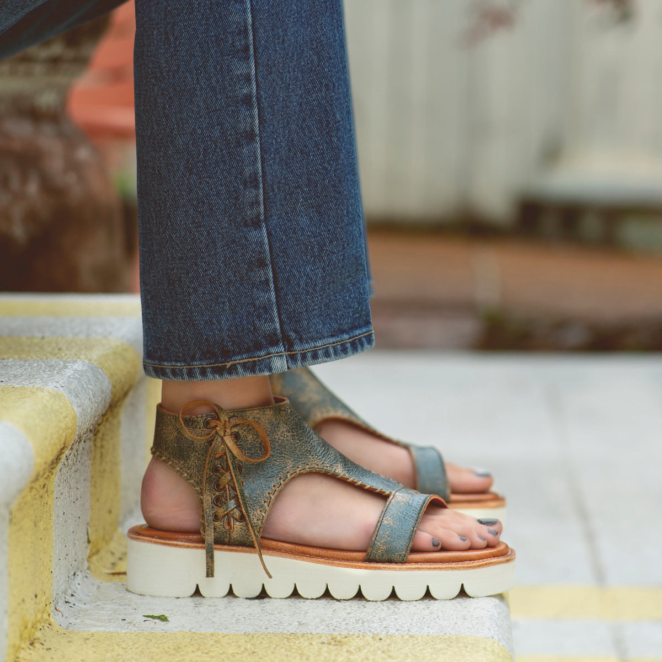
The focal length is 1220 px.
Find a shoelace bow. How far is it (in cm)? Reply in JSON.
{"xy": [227, 476], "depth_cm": 83.2}
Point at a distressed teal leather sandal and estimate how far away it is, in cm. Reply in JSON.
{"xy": [245, 501], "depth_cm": 82.9}
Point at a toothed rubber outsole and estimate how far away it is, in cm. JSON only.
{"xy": [304, 575], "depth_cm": 83.8}
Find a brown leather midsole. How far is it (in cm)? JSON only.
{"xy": [332, 556], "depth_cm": 83.8}
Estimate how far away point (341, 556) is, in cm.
83.8
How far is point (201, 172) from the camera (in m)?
0.782
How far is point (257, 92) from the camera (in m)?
0.779
